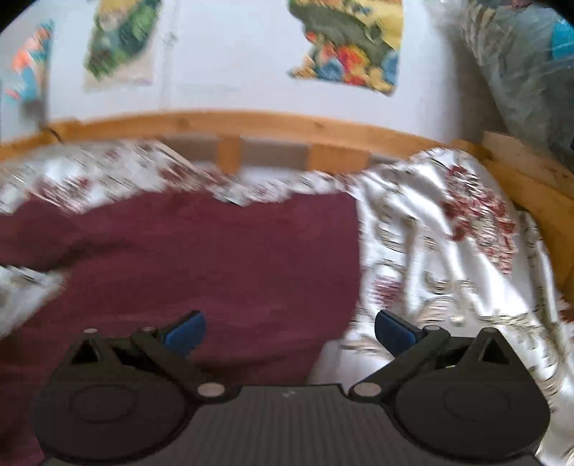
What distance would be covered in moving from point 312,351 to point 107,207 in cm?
40.5

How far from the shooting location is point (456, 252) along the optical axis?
0.275 metres

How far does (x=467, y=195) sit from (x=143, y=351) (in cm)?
40.4

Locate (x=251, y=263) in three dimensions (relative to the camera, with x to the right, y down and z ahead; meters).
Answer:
(-0.045, 0.016, 0.307)

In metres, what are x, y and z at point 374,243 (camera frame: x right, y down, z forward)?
(0.108, -0.007, 0.330)

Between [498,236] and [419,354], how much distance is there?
331 millimetres

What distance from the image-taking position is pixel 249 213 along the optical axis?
1.288 ft

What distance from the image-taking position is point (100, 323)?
0.221 metres

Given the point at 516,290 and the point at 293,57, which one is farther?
the point at 293,57

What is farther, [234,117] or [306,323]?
[234,117]

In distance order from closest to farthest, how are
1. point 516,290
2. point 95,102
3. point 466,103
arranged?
point 516,290, point 466,103, point 95,102

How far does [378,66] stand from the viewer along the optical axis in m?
0.457

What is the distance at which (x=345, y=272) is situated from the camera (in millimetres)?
288

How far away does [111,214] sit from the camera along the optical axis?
1.212 feet

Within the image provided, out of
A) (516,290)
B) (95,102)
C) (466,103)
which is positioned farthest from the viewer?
(95,102)

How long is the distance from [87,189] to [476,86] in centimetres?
87.3

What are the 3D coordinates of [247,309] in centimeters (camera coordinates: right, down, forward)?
(-4.3, 6.0, 26.0)

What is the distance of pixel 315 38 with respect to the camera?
0.439m

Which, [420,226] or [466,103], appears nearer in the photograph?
[420,226]

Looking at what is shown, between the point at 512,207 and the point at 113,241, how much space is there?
62.5 cm

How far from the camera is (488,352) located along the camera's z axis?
6.8 centimetres

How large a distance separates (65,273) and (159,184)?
25.3 centimetres

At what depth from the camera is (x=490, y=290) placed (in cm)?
23.5
